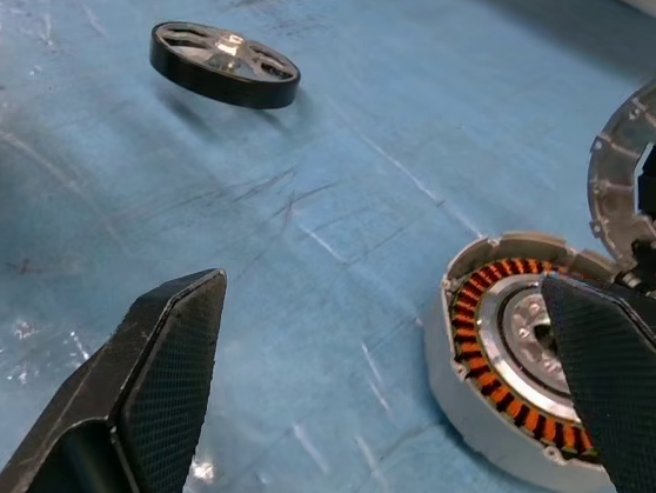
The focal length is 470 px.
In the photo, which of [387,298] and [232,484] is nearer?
[232,484]

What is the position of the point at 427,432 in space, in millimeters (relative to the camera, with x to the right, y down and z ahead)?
(36, 67, 167)

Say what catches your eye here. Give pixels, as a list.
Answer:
- spoked rotor (223, 64)

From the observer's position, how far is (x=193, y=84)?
221mm

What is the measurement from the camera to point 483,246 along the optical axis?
0.187 m

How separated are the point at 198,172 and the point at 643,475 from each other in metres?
0.214

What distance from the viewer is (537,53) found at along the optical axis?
39.8cm

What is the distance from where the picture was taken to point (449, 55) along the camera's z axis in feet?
1.206

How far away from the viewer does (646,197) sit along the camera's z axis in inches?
5.84

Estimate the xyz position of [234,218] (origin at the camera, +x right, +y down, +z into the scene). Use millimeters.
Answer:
(-44, -13, 220)

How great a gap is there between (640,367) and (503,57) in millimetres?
372

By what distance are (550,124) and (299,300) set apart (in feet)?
0.786

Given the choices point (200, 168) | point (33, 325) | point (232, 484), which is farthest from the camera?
point (200, 168)

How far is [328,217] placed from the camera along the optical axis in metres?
0.230

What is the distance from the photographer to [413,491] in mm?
153

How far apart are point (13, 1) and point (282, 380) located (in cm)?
33.5

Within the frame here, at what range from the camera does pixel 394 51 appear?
35.9cm

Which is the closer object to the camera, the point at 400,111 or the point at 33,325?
the point at 33,325
